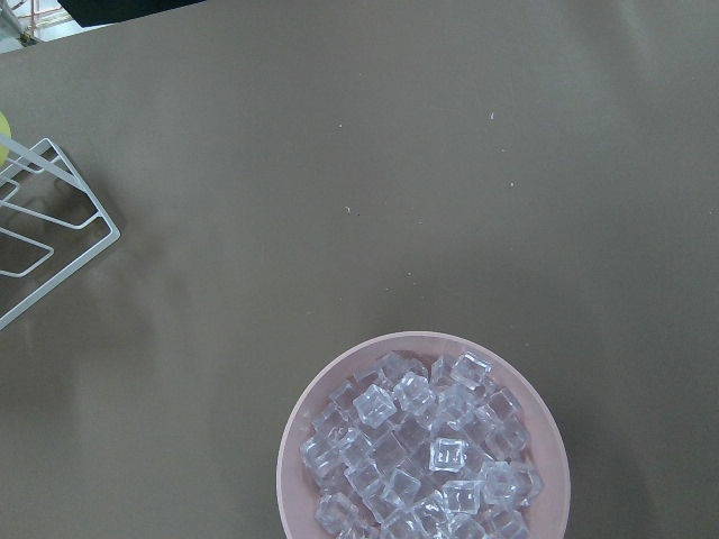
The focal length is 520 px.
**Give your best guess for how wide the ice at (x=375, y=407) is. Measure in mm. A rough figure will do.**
From the image, the width of the ice at (x=375, y=407) is estimated at 29 mm.

